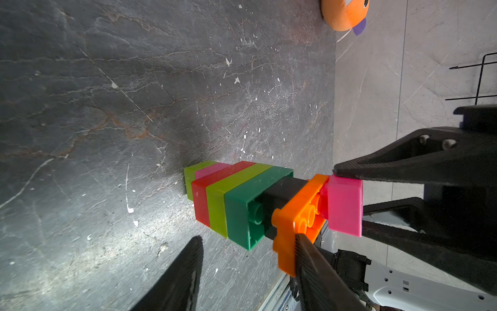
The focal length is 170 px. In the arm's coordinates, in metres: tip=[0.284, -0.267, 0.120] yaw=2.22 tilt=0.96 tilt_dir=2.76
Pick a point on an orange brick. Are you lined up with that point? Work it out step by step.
Orange brick: pixel (295, 201)
Where the gripper would land if lowered vertically: (159, 204)
Offset right in the image ≈ 0.021 m
Offset up in the image ≈ 0.022 m
Image right, in the arm's axes = (cos(yaw), sin(yaw)) = (cos(2.22), sin(2.22)) = (-0.605, 0.797)
Image up, in the arm's axes = (-sin(yaw), cos(yaw)) = (-0.797, -0.605)
Move = offset right · image right + offset up · image up = 0.021 · (-0.605, 0.797) + 0.022 · (-0.797, -0.605) = (-0.030, 0.003) m
Goal = tip + move = (0.284, -0.267) + (-0.030, 0.003) = (0.254, -0.264) m
Distance to move = √((-0.030)² + 0.003²) = 0.030 m
Lined up (within 0.02 m)? 0.030 ≥ 0.02, so no
